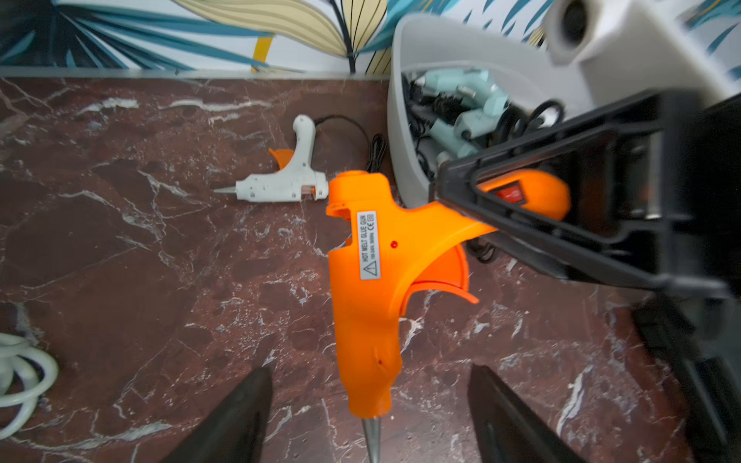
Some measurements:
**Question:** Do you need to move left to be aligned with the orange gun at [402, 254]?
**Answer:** no

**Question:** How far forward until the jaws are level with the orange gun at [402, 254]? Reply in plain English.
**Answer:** Moving straight along its axis, the tool tip reaches the level of the orange gun at [402, 254] after 3.8cm.

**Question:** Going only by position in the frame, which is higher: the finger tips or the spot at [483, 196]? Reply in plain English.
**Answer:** In the frame, the spot at [483, 196] appears higher than the finger tips.

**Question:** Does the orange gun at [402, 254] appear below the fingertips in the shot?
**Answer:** No.

